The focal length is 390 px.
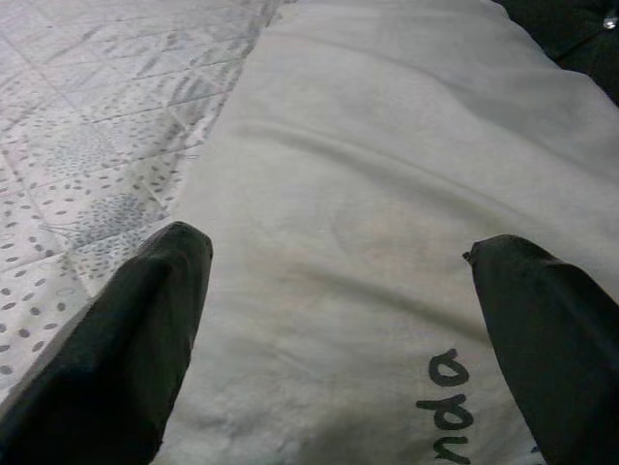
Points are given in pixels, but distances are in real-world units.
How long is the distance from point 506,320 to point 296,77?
240 millimetres

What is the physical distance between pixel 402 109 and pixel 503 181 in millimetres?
71

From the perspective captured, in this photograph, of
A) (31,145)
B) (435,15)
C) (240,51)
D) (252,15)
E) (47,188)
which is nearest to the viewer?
(435,15)

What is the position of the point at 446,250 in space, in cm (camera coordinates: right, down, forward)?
(5.9, 0.9, 16.9)

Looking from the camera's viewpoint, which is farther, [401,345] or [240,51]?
[240,51]

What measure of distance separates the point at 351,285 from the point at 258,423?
0.074m

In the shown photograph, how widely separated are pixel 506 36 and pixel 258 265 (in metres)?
0.280

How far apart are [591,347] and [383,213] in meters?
0.124

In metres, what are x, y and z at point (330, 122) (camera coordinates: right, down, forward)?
(0.012, -0.062, 0.230)

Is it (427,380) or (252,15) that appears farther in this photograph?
(252,15)

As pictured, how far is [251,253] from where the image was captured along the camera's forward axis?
0.192m

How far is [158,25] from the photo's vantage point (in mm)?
783

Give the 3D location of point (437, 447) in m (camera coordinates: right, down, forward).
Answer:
(0.053, 0.092, 0.165)

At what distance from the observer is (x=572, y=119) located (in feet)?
0.730

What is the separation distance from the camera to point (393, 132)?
212 millimetres

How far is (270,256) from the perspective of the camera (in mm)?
188

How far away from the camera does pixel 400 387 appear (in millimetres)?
162

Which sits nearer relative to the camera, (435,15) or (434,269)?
(434,269)

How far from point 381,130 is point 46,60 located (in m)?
0.646

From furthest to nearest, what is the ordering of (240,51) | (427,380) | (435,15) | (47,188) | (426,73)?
(240,51) > (47,188) > (435,15) > (426,73) > (427,380)

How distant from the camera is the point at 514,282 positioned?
83 mm

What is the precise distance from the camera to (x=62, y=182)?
40.6 centimetres

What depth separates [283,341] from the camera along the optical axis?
6.85 inches
